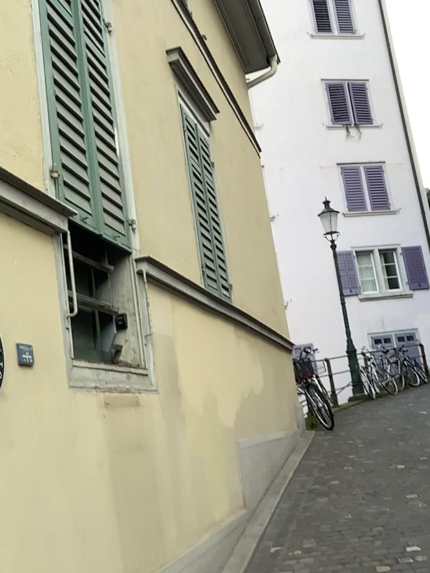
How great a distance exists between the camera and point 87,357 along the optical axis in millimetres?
3765

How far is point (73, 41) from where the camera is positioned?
13.1 ft

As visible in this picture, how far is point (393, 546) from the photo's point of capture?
16.0 feet

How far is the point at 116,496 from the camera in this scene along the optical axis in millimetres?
3408

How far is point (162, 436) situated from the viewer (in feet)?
13.9

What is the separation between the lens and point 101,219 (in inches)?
160

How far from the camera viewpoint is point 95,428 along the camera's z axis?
10.9ft

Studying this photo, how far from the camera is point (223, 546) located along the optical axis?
193 inches

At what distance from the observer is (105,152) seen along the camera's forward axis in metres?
4.26
